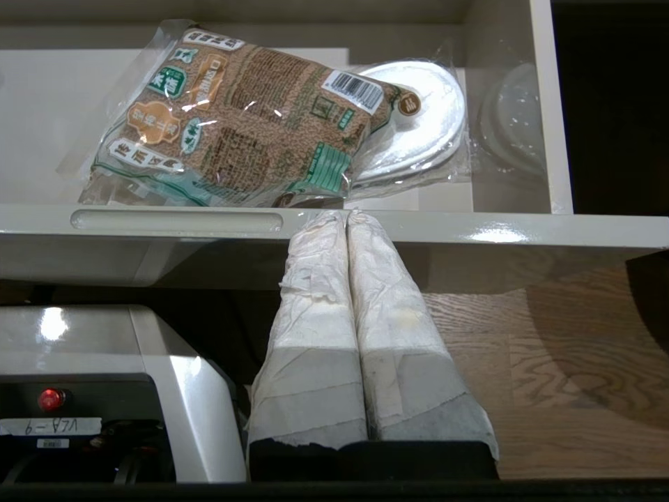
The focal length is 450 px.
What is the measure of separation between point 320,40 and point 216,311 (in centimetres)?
48.9

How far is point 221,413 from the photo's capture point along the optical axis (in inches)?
21.45

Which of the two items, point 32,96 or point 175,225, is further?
point 32,96

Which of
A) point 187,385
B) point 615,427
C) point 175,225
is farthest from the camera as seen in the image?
point 615,427

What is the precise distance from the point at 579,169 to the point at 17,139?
914 millimetres

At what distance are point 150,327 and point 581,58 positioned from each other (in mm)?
952

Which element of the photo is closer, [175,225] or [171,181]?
[175,225]

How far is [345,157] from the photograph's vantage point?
37.3cm

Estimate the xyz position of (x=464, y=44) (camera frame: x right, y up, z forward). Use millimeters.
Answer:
(137, 219, 487)

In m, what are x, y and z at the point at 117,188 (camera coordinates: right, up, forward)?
(-0.205, 0.059, 0.411)

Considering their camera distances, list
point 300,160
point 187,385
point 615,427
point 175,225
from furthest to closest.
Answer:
point 615,427, point 187,385, point 300,160, point 175,225

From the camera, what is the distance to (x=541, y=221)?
0.25m

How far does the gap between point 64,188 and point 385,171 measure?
323mm

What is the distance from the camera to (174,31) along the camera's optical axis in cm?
47.3

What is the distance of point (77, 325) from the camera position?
1.762 ft

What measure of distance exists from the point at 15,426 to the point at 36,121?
36.2 centimetres

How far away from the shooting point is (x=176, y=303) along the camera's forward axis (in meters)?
0.78

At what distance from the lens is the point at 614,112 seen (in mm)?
908

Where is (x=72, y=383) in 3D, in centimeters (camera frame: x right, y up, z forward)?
(-31.9, -16.1, 52.2)

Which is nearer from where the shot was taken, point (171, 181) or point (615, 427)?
point (171, 181)

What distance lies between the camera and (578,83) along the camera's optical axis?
3.017 ft

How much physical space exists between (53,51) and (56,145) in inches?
4.41

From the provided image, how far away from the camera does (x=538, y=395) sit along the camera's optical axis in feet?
2.59
